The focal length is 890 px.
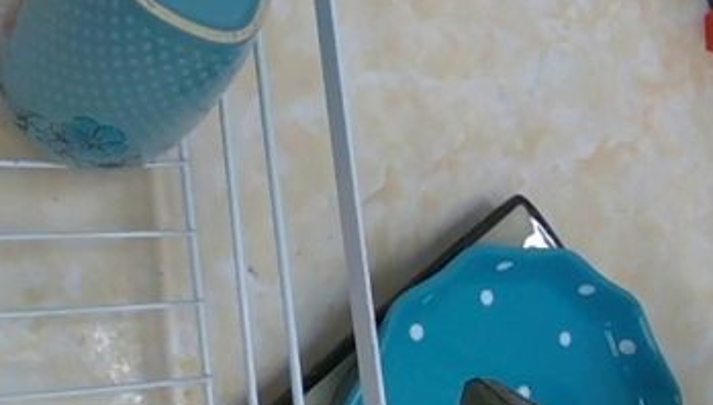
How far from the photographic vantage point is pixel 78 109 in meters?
0.292

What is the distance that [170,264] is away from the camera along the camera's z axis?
0.376 metres

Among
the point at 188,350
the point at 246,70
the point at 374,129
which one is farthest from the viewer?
the point at 374,129

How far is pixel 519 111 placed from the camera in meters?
0.506

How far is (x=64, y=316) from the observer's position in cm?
34.5

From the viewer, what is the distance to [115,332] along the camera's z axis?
0.356 m

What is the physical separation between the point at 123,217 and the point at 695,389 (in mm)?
345

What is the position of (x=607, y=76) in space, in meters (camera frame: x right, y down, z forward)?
(0.141, -0.071, 0.548)

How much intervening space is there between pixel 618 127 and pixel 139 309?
311mm

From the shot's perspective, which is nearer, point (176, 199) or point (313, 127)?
point (176, 199)

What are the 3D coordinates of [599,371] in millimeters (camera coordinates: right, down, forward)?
(117, 83, 450)

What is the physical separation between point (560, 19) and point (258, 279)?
0.253m

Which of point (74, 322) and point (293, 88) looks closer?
point (74, 322)

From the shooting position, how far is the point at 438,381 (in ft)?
1.313

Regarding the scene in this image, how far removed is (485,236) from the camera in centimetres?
44.5

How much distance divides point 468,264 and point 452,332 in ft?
0.106

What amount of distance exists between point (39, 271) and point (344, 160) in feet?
0.454

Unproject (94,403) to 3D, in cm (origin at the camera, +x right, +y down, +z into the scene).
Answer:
(-10.6, 8.2, 34.3)

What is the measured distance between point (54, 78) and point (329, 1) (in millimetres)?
96

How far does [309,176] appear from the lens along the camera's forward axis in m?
0.425

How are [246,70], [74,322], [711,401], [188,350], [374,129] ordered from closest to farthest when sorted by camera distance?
[74,322], [188,350], [246,70], [374,129], [711,401]

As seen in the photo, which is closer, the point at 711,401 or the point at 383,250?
the point at 383,250

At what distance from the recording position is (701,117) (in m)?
0.585
